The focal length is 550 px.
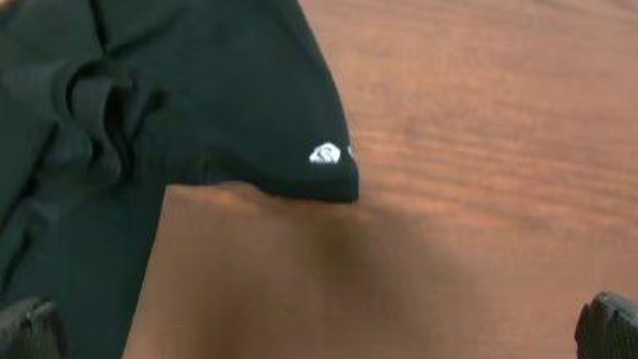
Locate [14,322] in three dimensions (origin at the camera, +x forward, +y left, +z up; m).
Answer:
(0.084, 0.046, -0.021)

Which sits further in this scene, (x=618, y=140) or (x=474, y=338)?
(x=618, y=140)

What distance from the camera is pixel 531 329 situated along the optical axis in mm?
310

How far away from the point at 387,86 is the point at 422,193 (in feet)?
0.312

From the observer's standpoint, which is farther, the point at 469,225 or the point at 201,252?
the point at 469,225

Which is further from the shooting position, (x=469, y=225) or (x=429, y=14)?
(x=429, y=14)

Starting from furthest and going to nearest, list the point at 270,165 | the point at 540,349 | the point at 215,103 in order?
the point at 215,103 → the point at 270,165 → the point at 540,349

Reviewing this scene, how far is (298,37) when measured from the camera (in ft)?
1.324

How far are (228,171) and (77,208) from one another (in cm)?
9.1

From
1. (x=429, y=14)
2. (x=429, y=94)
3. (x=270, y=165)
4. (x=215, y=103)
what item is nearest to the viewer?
(x=270, y=165)

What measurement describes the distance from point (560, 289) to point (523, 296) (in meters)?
0.024

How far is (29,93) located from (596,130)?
382 mm

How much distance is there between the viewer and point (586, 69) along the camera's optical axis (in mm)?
430

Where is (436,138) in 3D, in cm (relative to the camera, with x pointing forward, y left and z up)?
(38.1, -8.2, 2.9)

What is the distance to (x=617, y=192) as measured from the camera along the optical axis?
0.365 meters

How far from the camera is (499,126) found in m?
0.390

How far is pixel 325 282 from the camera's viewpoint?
1.043 ft

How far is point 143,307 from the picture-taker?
30.3 cm

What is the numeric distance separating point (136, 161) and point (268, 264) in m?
0.105

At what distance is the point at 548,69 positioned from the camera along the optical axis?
1.397ft

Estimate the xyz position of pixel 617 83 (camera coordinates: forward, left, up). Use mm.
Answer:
(423, -237, 77)

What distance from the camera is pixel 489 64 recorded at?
425mm

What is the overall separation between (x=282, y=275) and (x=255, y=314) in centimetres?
2.7
